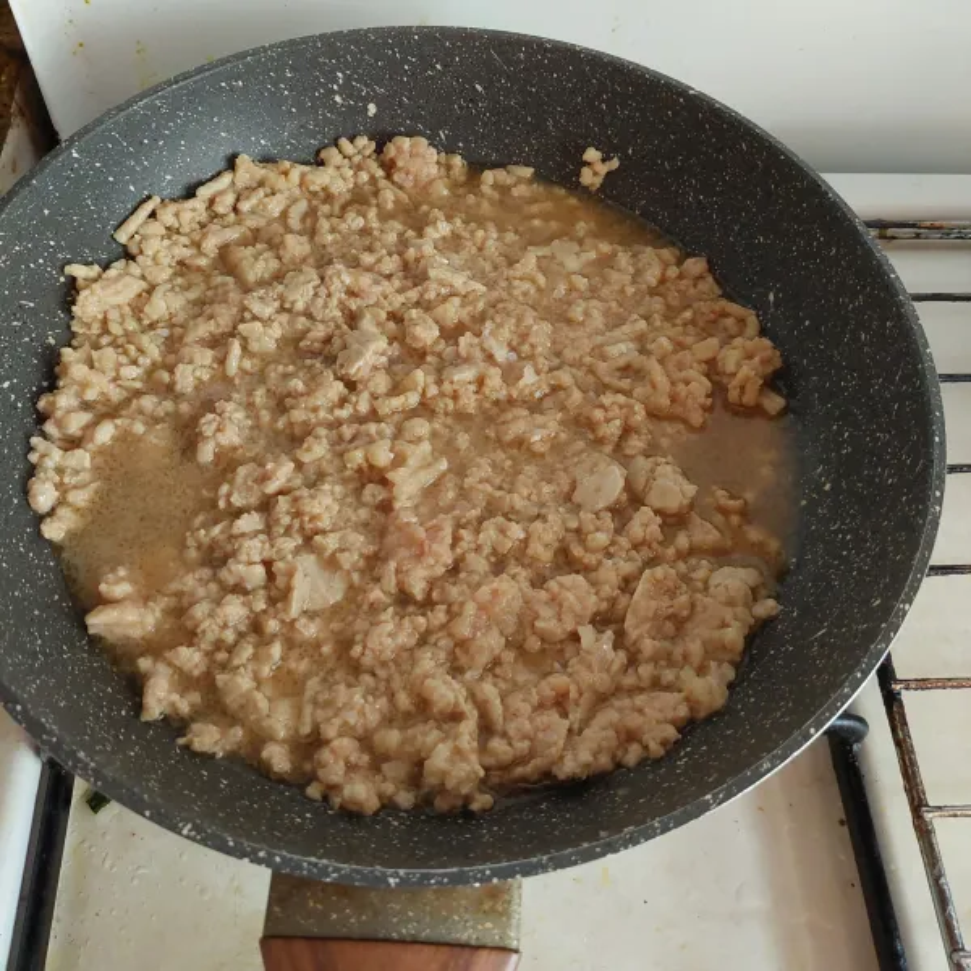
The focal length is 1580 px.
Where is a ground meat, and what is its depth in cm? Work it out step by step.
Position in the image: (410, 474)
Edge pixels: (60, 377), (772, 578)
Size in pixels = √((772 - 60)² + (578 - 377)²) = 740 px
Actual size ≈ 21.0 cm
Distance from the camera = focal length × actual size / size in pixels = 1580 × 21.0 / 740 = 44.8 cm
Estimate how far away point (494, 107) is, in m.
0.512
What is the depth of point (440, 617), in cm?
42.5
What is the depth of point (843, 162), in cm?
55.8
